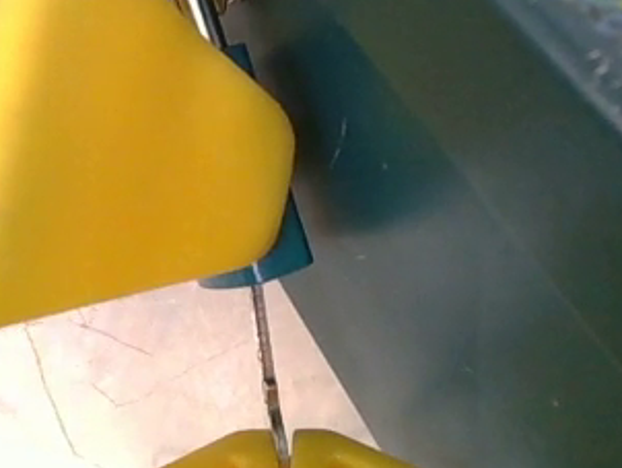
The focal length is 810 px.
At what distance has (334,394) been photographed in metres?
0.155

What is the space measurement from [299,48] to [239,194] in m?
0.020

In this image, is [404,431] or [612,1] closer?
[612,1]

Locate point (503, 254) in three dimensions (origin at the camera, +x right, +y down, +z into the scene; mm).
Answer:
(16, 2, 70)

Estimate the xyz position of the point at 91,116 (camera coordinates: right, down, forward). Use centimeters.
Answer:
(-1.8, -1.0, 6.5)

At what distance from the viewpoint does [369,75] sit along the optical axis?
8.0 centimetres

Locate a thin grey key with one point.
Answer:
[266, 363]

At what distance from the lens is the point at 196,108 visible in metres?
0.078

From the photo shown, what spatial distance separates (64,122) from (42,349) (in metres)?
0.121

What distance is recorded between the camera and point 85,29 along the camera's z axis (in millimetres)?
63

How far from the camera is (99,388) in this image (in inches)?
6.55

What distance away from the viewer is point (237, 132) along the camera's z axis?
0.277ft

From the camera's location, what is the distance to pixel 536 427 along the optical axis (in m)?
0.078

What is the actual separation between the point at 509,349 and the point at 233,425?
91 millimetres

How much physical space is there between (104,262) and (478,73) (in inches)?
1.38

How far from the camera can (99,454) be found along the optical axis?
0.529 ft

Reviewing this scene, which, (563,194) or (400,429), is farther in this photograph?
(400,429)

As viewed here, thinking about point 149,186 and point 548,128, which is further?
point 149,186
